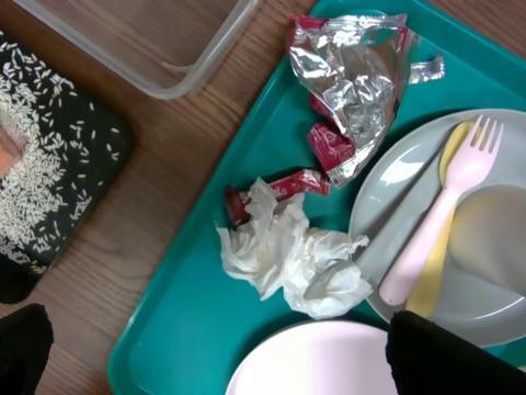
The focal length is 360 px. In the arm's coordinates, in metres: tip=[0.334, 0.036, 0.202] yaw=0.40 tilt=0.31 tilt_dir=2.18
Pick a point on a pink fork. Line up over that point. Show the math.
Pink fork: at (438, 209)
Going straight down, the gripper lands at: (234, 205)
Error right in the image ≈ 0.156 m
Error up in the image ≈ 0.000 m
Image right, in the arm's axes = (cos(yaw), sin(yaw)) = (cos(0.40), sin(0.40)) = (0.921, 0.389)
Image up, in the arm's axes = (-sin(yaw), cos(yaw)) = (-0.389, 0.921)
Move = error right × image right + error up × image up = 0.156 × (0.921, 0.389) + 0.000 × (-0.389, 0.921) = (0.144, 0.061) m
Goal = tip + move = (0.334, 0.036) + (0.144, 0.061) = (0.478, 0.097) m
Distance to move = √(0.144² + 0.061²) = 0.156 m
Already lined up (within 0.02 m)? 0.156 ≥ 0.02, so no
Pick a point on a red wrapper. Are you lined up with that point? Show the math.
Red wrapper: at (279, 190)
Going straight down, the gripper lands at: (234, 205)
Error right in the image ≈ 0.036 m
Error up in the image ≈ 0.012 m
Image right, in the arm's axes = (cos(yaw), sin(yaw)) = (cos(0.40), sin(0.40)) = (0.921, 0.389)
Image up, in the arm's axes = (-sin(yaw), cos(yaw)) = (-0.389, 0.921)
Move = error right × image right + error up × image up = 0.036 × (0.921, 0.389) + 0.012 × (-0.389, 0.921) = (0.028, 0.025) m
Goal = tip + move = (0.334, 0.036) + (0.028, 0.025) = (0.362, 0.061) m
Distance to move = √(0.028² + 0.025²) = 0.038 m
Lined up (within 0.02 m)? 0.038 ≥ 0.02, so no
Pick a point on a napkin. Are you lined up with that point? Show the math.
Napkin: at (290, 252)
Going straight down, the gripper lands at: (234, 205)
Error right in the image ≈ 0.041 m
Error up in the image ≈ -0.028 m
Image right, in the arm's axes = (cos(yaw), sin(yaw)) = (cos(0.40), sin(0.40)) = (0.921, 0.389)
Image up, in the arm's axes = (-sin(yaw), cos(yaw)) = (-0.389, 0.921)
Move = error right × image right + error up × image up = 0.041 × (0.921, 0.389) + (-0.028) × (-0.389, 0.921) = (0.049, -0.010) m
Goal = tip + move = (0.334, 0.036) + (0.049, -0.010) = (0.383, 0.026) m
Distance to move = √(0.049² + (-0.010)²) = 0.050 m
Lined up (within 0.02 m)? 0.050 ≥ 0.02, so no
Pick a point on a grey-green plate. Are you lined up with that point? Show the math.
Grey-green plate: at (395, 187)
Going straight down, the gripper lands at: (234, 205)
Error right in the image ≈ 0.125 m
Error up in the image ≈ 0.016 m
Image right, in the arm's axes = (cos(yaw), sin(yaw)) = (cos(0.40), sin(0.40)) = (0.921, 0.389)
Image up, in the arm's axes = (-sin(yaw), cos(yaw)) = (-0.389, 0.921)
Move = error right × image right + error up × image up = 0.125 × (0.921, 0.389) + 0.016 × (-0.389, 0.921) = (0.109, 0.063) m
Goal = tip + move = (0.334, 0.036) + (0.109, 0.063) = (0.443, 0.099) m
Distance to move = √(0.109² + 0.063²) = 0.126 m
Lined up (within 0.02 m)? 0.126 ≥ 0.02, so no
